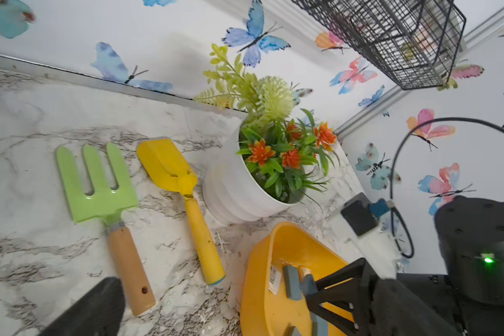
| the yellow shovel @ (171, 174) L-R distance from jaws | left: 100 millimetres |
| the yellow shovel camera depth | 351 millimetres |
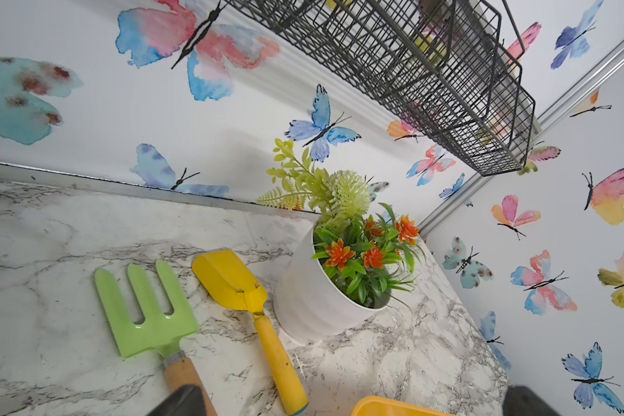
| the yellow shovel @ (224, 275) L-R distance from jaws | left: 148 millimetres |
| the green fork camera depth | 297 millimetres |
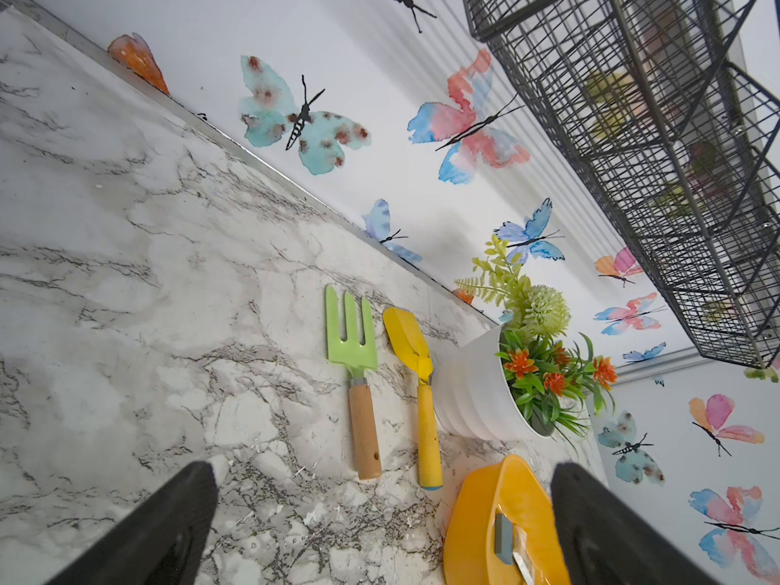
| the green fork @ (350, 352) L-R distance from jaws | left: 34 millimetres |
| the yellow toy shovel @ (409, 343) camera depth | 438 millimetres |
